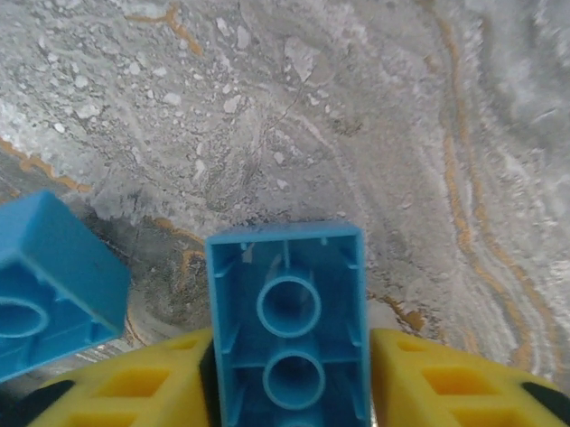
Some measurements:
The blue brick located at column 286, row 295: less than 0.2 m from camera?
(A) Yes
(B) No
(A)
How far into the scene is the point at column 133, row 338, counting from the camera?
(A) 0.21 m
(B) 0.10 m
(B)
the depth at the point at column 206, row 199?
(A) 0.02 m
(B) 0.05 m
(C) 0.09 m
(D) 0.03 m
(C)
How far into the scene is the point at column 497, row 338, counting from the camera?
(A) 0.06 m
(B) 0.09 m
(B)
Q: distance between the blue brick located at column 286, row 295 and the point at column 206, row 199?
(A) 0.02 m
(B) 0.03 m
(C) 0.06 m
(B)
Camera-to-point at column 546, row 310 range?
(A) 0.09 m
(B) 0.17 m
(A)
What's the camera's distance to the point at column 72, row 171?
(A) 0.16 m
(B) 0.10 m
(B)
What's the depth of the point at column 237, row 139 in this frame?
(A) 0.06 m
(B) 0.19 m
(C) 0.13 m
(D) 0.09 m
(D)
